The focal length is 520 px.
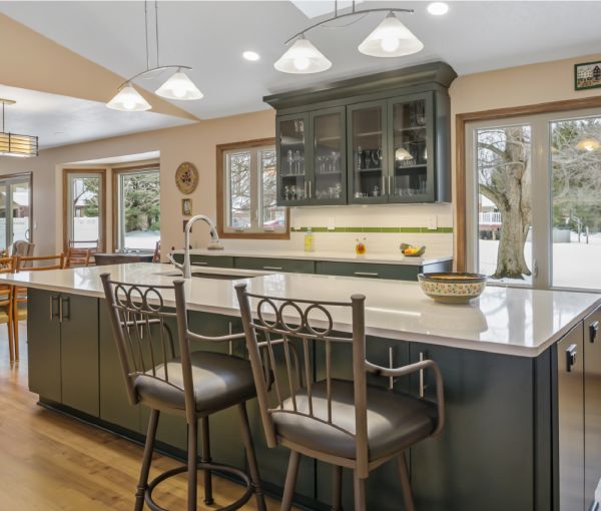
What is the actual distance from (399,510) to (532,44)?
3.36 metres

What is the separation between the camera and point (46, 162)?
8203mm

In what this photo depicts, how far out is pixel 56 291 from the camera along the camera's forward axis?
2971 millimetres

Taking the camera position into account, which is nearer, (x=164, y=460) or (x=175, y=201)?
(x=164, y=460)

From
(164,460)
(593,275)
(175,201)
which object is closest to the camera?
(164,460)

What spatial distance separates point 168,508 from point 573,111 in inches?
150

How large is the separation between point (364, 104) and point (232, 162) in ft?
6.83

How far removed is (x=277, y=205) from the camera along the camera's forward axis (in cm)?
520

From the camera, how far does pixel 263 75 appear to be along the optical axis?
483cm

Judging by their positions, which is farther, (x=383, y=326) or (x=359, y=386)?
(x=383, y=326)

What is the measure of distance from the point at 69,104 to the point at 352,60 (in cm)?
306

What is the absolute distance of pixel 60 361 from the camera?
10.2ft

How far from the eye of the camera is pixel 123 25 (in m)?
4.33

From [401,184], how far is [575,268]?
4.92ft

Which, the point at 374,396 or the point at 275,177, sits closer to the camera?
the point at 374,396

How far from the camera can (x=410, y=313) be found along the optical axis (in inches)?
72.2

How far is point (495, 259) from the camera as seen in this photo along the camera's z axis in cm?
438

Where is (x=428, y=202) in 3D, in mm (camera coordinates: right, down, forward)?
(1047, -431, 4262)

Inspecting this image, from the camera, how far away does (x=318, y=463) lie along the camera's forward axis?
1.97m

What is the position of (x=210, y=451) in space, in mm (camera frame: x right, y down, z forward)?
(-408, 890, 2363)

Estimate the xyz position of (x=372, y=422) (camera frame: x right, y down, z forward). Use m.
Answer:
(0.20, 0.46, 1.43)

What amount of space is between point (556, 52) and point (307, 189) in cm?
230

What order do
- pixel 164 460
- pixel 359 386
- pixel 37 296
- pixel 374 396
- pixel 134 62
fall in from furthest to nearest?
pixel 134 62, pixel 37 296, pixel 164 460, pixel 374 396, pixel 359 386
